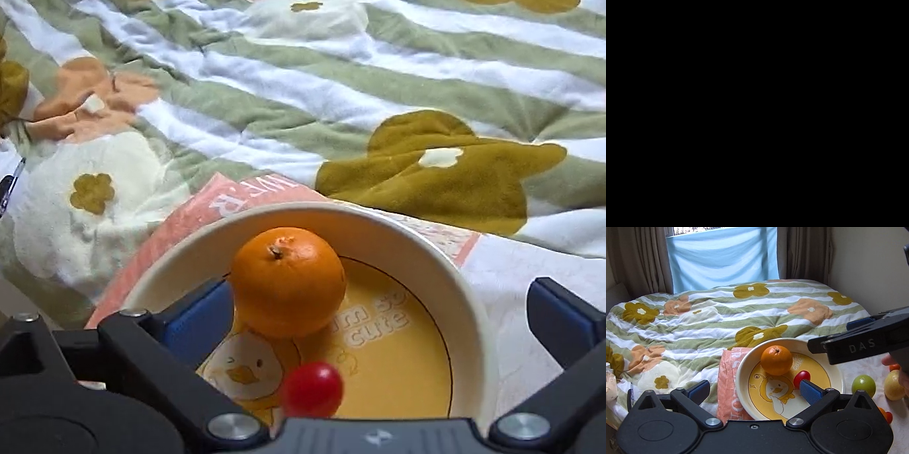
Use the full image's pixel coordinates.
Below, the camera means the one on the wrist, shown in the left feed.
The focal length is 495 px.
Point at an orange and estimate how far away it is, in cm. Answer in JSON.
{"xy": [287, 281], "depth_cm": 23.3}
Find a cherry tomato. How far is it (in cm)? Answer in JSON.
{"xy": [313, 389], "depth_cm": 19.7}
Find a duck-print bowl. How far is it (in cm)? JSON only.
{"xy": [480, 323], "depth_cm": 22.6}
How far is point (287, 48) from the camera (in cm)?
83.2
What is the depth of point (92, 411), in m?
0.05
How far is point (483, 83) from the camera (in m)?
0.72
